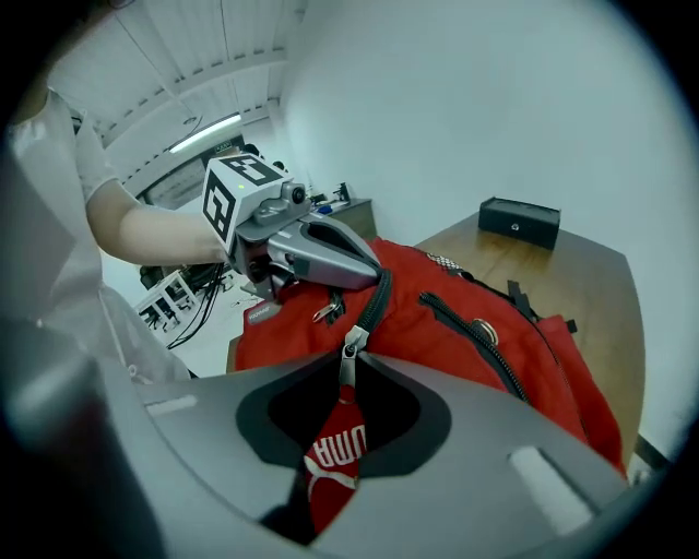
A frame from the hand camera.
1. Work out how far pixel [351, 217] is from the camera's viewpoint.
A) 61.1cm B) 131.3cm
B
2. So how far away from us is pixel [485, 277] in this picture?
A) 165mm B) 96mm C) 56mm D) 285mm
D
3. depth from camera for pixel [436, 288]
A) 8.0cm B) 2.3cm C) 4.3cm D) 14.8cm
D
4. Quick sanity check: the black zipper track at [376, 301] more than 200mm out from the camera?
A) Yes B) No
B
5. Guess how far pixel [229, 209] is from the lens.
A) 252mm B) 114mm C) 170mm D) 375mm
B
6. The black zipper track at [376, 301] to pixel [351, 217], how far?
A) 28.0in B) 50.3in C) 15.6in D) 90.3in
B
